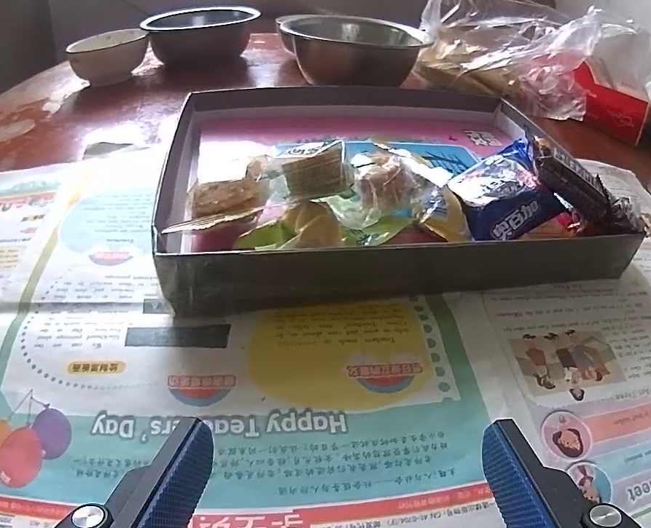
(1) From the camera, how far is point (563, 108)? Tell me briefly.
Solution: Depth: 48.5 centimetres.
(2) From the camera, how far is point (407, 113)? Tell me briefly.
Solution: Depth: 40.7 centimetres.
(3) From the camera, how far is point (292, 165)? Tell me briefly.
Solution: Depth: 22.5 centimetres.
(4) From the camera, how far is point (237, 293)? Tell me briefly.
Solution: Depth: 21.7 centimetres.
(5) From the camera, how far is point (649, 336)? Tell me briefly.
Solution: Depth: 23.3 centimetres.
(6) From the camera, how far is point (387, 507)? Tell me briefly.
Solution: Depth: 15.5 centimetres.
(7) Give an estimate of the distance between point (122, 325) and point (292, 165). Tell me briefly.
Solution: Roughly 11.9 centimetres.
